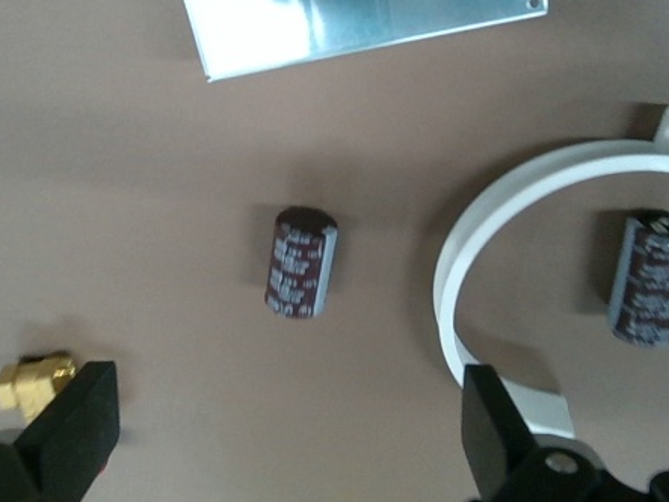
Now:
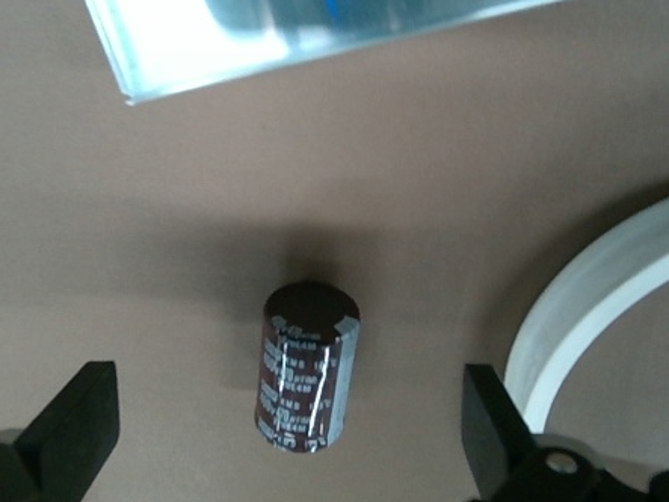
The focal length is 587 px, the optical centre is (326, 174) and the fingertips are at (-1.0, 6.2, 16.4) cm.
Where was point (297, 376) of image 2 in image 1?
[296, 262]
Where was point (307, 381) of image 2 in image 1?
[302, 266]
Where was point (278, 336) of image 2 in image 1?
[285, 235]
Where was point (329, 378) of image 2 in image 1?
[317, 265]
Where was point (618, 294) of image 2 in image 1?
[501, 213]
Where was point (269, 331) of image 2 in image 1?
[279, 232]
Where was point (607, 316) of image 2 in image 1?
[493, 228]
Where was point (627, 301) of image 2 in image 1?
[507, 218]
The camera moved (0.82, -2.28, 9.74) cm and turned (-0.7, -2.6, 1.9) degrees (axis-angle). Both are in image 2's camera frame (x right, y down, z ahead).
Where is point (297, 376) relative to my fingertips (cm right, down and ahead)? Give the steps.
Same point in image 1: (296, 262)
Lens distortion: small
With the camera's turn undone = (296, 262) rotated by (0.7, 2.6, -1.9) degrees = (325, 255)
Parallax in y = 255 − 376 = -121 px
Pixels from centre = 255 − 174 = 81 px
Depth = (focal length × move down − pixels from centre × move ahead) / parallax = (587 × (-2.28) − 81 × 9.74) / (-121) = (-1338.36 − 788.94) / (-121) = -2127.3 / (-121) = 17.6 cm
Right of the camera = (x − centre x) × depth / focal length = (297 − 326) × 17.6 / 587 = -0.9 cm
Down from the camera = (y − centre y) × depth / focal length = (376 − 174) × 17.6 / 587 = 6.1 cm
From the fingertips = (right, down, depth) − fingertips = (-0.9, 6.1, 17.6) − (-1.0, 6.2, 16.4) = (0.1, -0.1, 1.2) cm
If I closed now, would that point be between the fingertips? maybe
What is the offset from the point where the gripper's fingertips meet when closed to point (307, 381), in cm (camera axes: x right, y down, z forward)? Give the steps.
Same point in image 1: (302, 266)
Lens distortion: small
With the camera's turn undone = (302, 266) rotated by (0.7, 2.6, -1.9) degrees = (332, 259)
Parallax in y = 259 − 381 = -122 px
Pixels from centre = 259 − 174 = 85 px
Depth = (focal length × move down − pixels from centre × move ahead) / parallax = (587 × (-2.28) − 85 × 9.74) / (-122) = (-1338.36 − 827.9) / (-122) = -2166.26 / (-122) = 17.8 cm
Right of the camera = (x − centre x) × depth / focal length = (307 − 326) × 17.8 / 587 = -0.6 cm
Down from the camera = (y − centre y) × depth / focal length = (381 − 174) × 17.8 / 587 = 6.3 cm
From the fingertips = (right, down, depth) − fingertips = (-0.6, 6.3, 17.8) − (-1.0, 6.2, 16.4) = (0.4, 0.1, 1.4) cm
If I closed now, would that point be between the fingertips? maybe
